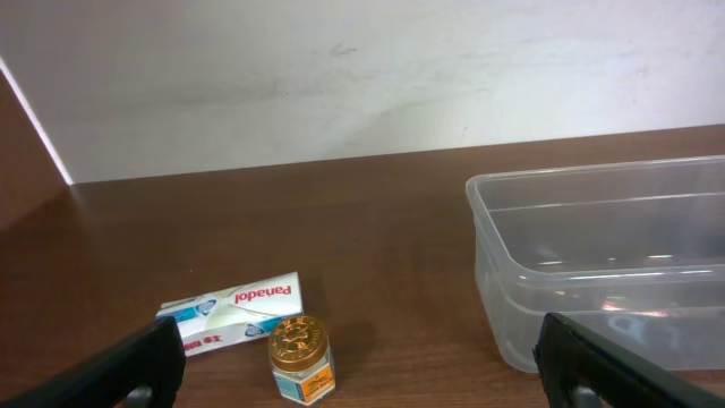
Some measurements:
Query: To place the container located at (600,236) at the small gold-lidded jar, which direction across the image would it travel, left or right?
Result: left
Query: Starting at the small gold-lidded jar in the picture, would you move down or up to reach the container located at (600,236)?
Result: up
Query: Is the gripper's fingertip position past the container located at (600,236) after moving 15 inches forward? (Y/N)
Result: Y
